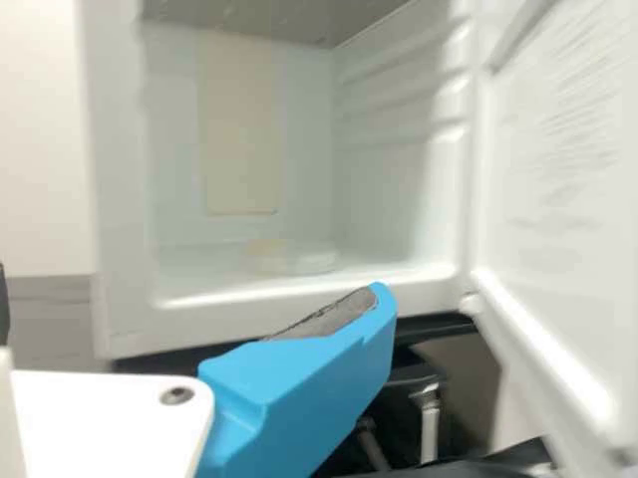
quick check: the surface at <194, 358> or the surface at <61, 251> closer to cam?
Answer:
The surface at <194, 358>
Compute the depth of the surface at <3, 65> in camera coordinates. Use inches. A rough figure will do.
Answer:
29 in
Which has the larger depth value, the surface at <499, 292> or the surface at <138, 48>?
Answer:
The surface at <499, 292>
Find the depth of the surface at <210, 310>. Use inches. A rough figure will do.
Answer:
13 in
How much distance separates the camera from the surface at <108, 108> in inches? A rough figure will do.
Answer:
11 in
